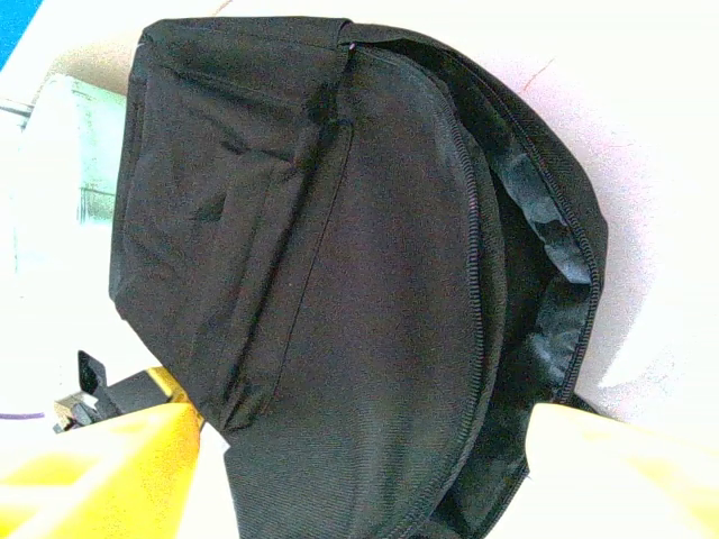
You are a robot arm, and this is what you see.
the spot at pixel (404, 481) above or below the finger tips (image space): below
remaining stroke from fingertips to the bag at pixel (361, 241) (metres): 0.167
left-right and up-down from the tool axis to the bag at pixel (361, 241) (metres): left: 0.001, down: 0.029
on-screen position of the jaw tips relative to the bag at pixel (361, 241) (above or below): below
